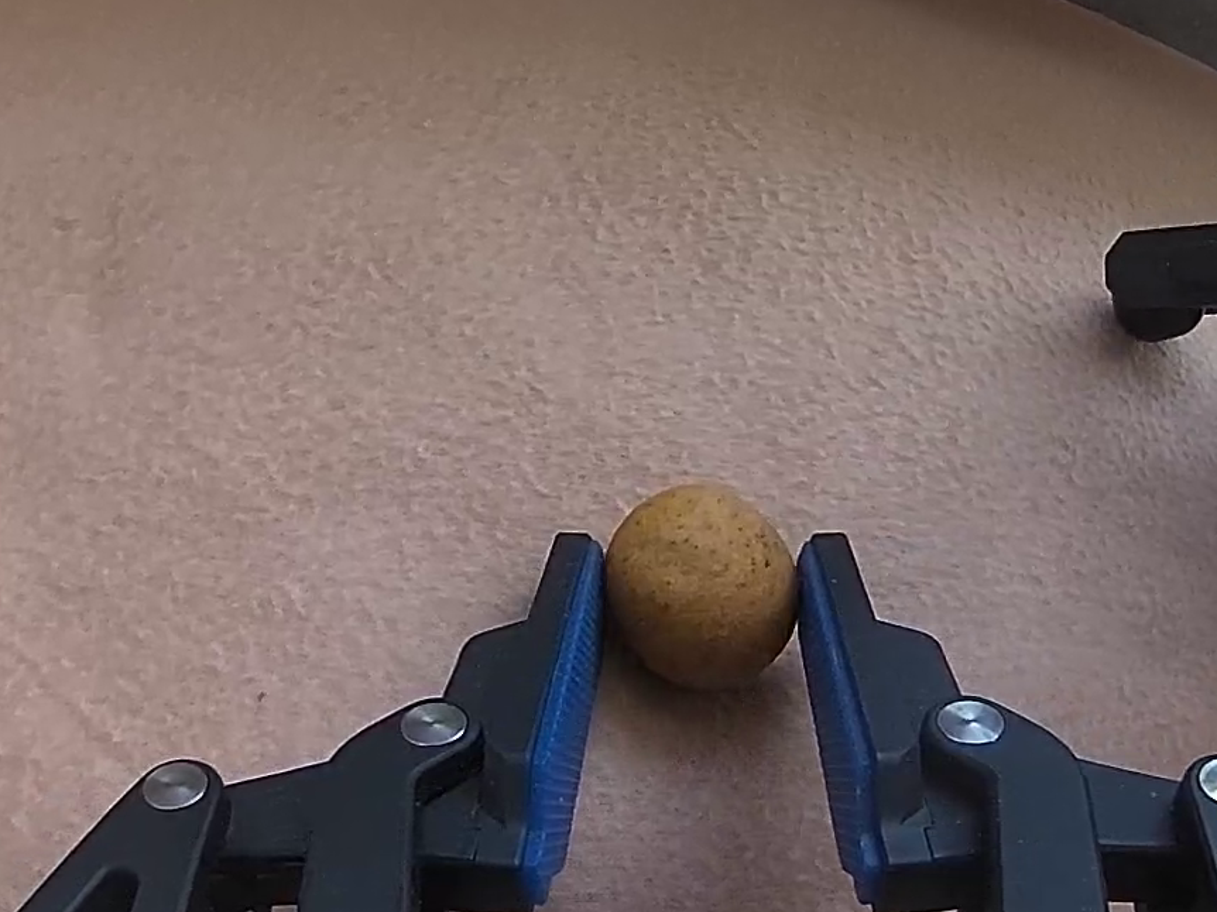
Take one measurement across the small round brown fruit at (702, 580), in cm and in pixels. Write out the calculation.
True size ~ 3.0 cm
Endpoints: (702, 480), (702, 691)
Apparent size = 691 - 480 = 211 px
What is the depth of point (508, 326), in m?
0.148
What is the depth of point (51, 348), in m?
0.113
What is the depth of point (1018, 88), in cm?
27.0
